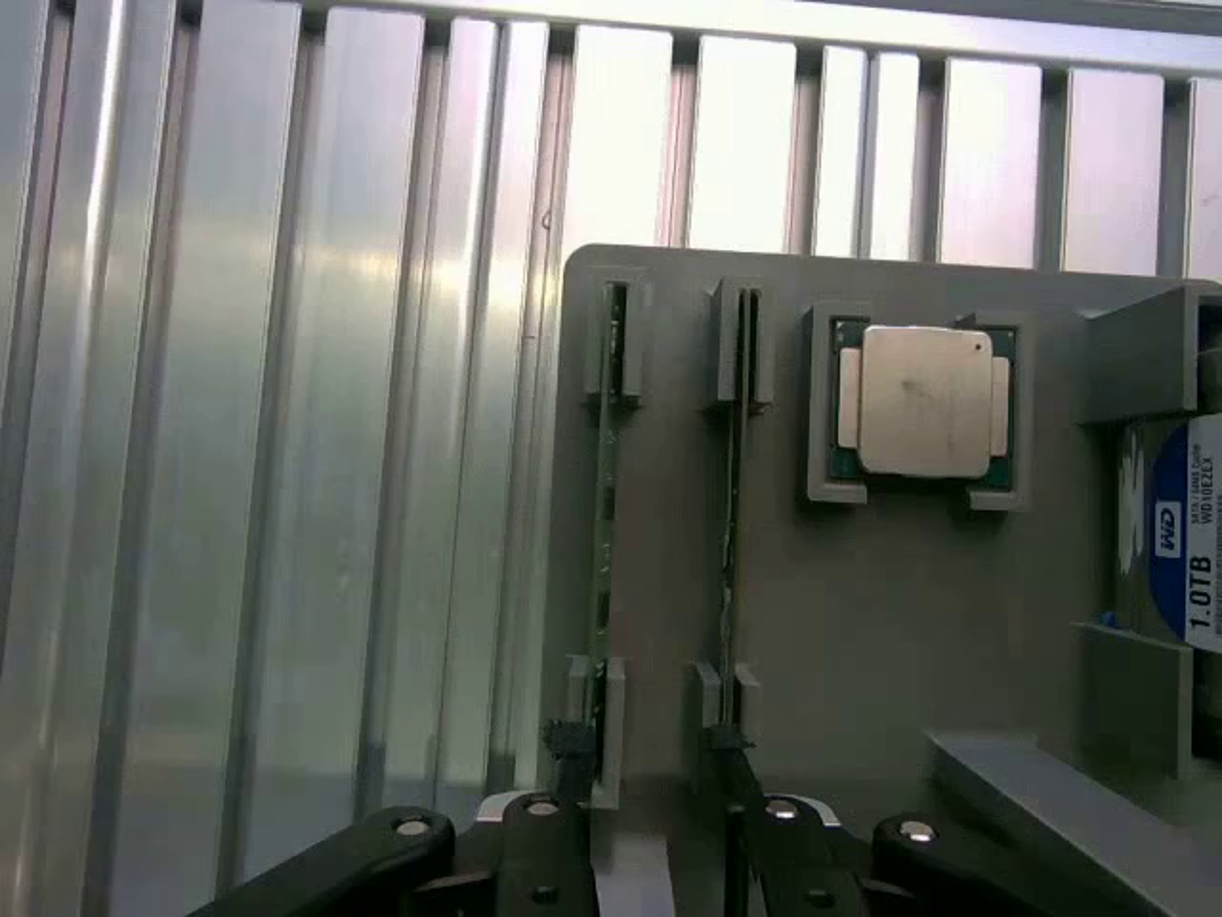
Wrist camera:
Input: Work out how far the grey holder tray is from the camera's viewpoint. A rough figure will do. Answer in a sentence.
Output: As far as I can tell, the grey holder tray is 22cm from the camera.
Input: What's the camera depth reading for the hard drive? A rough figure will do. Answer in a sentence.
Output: The hard drive lies at roughly 20cm from the camera.
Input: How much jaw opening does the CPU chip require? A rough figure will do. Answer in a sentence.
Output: A grasp on the CPU chip requires a jaw opening of about 5cm.
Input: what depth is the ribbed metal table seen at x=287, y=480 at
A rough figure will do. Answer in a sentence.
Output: In this image, the depth of the ribbed metal table is roughly 23cm.
